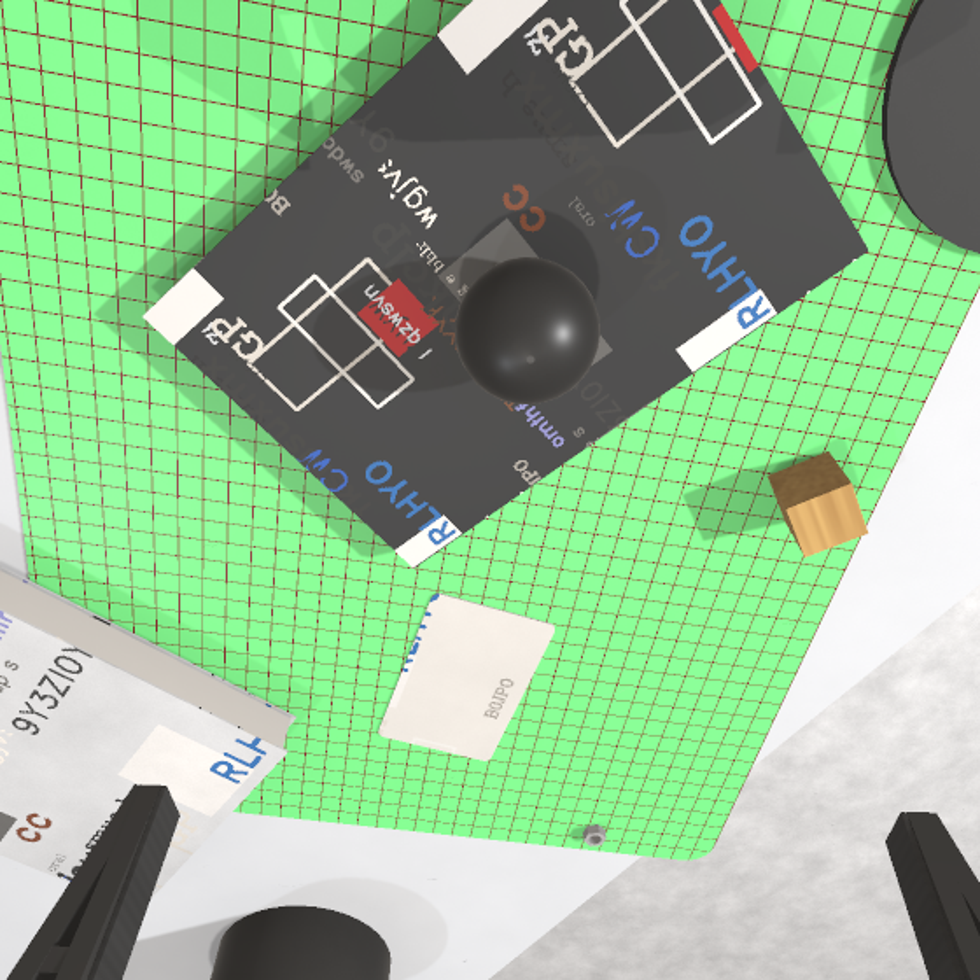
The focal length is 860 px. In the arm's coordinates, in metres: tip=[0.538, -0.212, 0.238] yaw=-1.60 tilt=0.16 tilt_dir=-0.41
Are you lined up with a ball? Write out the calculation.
Ball: at (527, 331)
Where the gripper would land: (504, 400)
Gap right in the picture ≈ 0.006 m
Gap up in the picture ≈ 0.026 m
Picture right, in the arm's axes = (cos(yaw), sin(yaw)) = (cos(-1.60), sin(-1.60)) = (-0.029, -1.000)
Picture up, in the arm's axes = (-sin(yaw), cos(yaw)) = (1.000, -0.029)
Move = gap right × picture right + gap up × picture up = 0.006 × (-0.029, -1.000) + 0.026 × (1.000, -0.029) = (0.026, -0.007) m
Goal = tip + move = (0.538, -0.212) + (0.026, -0.007) = (0.564, -0.219) m
Distance to move = √(0.026² + (-0.007)²) = 0.027 m
Lined up (within 0.02 m)? 0.027 ≥ 0.02, so no
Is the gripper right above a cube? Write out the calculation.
Cube: at (818, 504)
Where the gripper would land: (504, 400)
Gap right in the picture ≈ 0.111 m
Gap up in the picture ≈ -0.051 m
Picture right, in the arm's axes = (cos(yaw), sin(yaw)) = (cos(-1.60), sin(-1.60)) = (-0.029, -1.000)
Picture up, in the arm's axes = (-sin(yaw), cos(yaw)) = (1.000, -0.029)
Move = gap right × picture right + gap up × picture up = 0.111 × (-0.029, -1.000) + (-0.051) × (1.000, -0.029) = (-0.054, -0.110) m
Goal = tip + move = (0.538, -0.212) + (-0.054, -0.110) = (0.484, -0.322) m
Distance to move = √((-0.054)² + (-0.110)²) = 0.123 m
Lined up (within 0.02 m)? 0.123 ≥ 0.02, so no
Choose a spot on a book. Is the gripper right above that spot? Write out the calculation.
Book: at (485, 177)
Where the gripper would land: (504, 400)
Gap right in the picture ≈ -0.006 m
Gap up in the picture ≈ 0.058 m
Picture right, in the arm's axes = (cos(yaw), sin(yaw)) = (cos(-1.60), sin(-1.60)) = (-0.029, -1.000)
Picture up, in the arm's axes = (-sin(yaw), cos(yaw)) = (1.000, -0.029)
Move = gap right × picture right + gap up × picture up = -0.006 × (-0.029, -1.000) + 0.058 × (1.000, -0.029) = (0.058, 0.004) m
Goal = tip + move = (0.538, -0.212) + (0.058, 0.004) = (0.596, -0.208) m
Distance to move = √(0.058² + 0.004²) = 0.058 m
Lined up (within 0.02 m)? 0.058 ≥ 0.02, so no
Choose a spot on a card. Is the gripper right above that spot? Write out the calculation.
Card: at (464, 676)
Where the gripper would land: (504, 400)
Gap right in the picture ≈ -0.017 m
Gap up in the picture ≈ -0.152 m
Picture right, in the arm's axes = (cos(yaw), sin(yaw)) = (cos(-1.60), sin(-1.60)) = (-0.029, -1.000)
Picture up, in the arm's axes = (-sin(yaw), cos(yaw)) = (1.000, -0.029)
Move = gap right × picture right + gap up × picture up = -0.017 × (-0.029, -1.000) + (-0.152) × (1.000, -0.029) = (-0.152, 0.021) m
Goal = tip + move = (0.538, -0.212) + (-0.152, 0.021) = (0.386, -0.191) m
Distance to move = √((-0.152)² + 0.021²) = 0.153 m
Lined up (within 0.02 m)? 0.153 ≥ 0.02, so no
